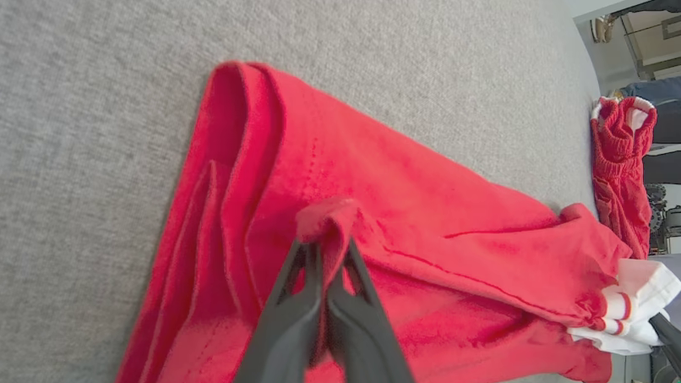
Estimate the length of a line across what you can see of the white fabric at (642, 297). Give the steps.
Real size ≈ 7.3 cm
Opposite edges: (603, 350), (665, 267)
Apparent size = √((665 − 603)² + (350 − 267)²) = 104 px
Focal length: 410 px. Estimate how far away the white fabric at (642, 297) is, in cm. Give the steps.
Depth = focal length × real size ÷ apparent size = 410 × 7.3 ÷ 104 = 28.8 cm
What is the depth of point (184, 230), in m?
0.110
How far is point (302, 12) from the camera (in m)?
0.136
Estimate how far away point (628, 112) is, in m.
0.434
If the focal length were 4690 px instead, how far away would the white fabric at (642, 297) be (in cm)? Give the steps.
Depth = focal length × real size ÷ apparent size = 4690 × 7.3 ÷ 104 = 329.2 cm
